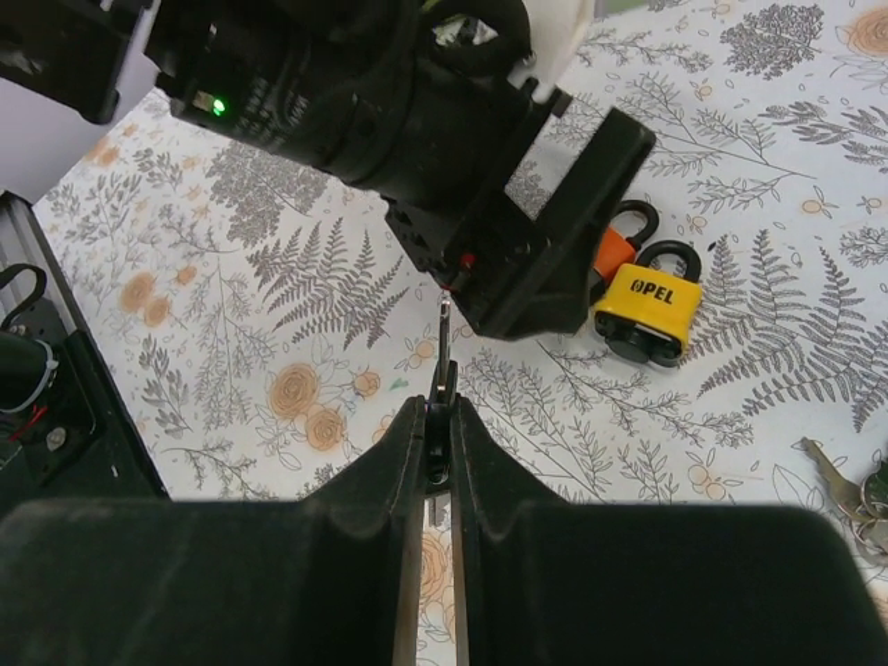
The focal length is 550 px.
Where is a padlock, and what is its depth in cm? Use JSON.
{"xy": [648, 305], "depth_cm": 27.3}
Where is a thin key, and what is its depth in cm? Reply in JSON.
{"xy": [842, 491], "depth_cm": 23.6}
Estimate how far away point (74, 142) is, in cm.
64.9
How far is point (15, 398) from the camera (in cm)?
43.9
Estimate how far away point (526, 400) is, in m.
0.31
